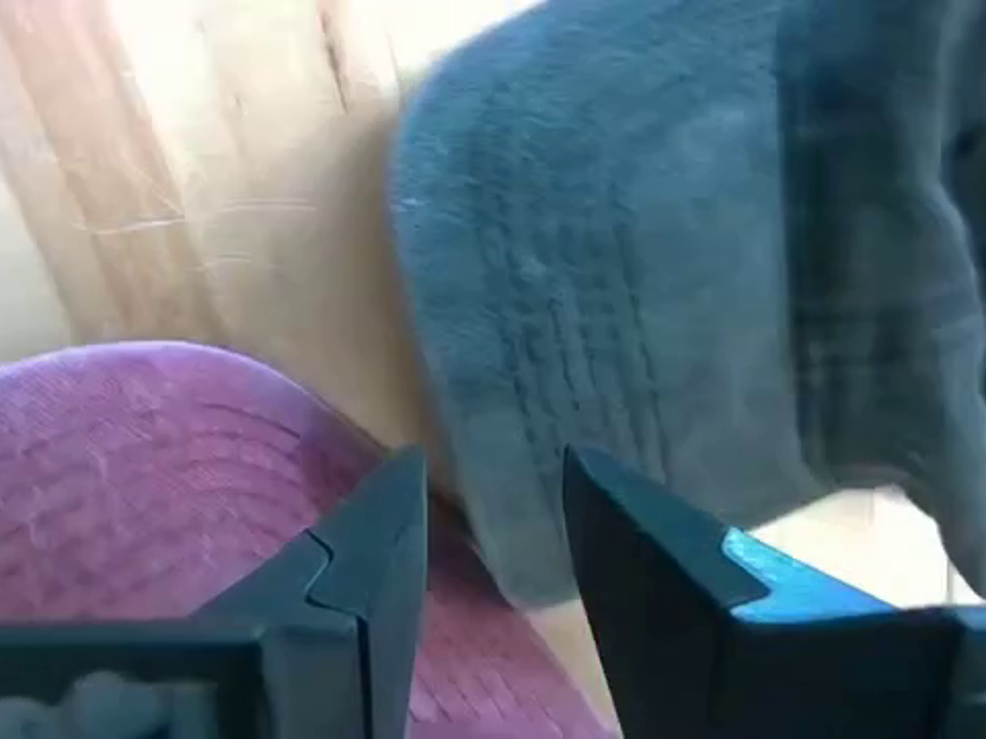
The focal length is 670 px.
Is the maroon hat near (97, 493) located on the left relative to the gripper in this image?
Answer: Yes
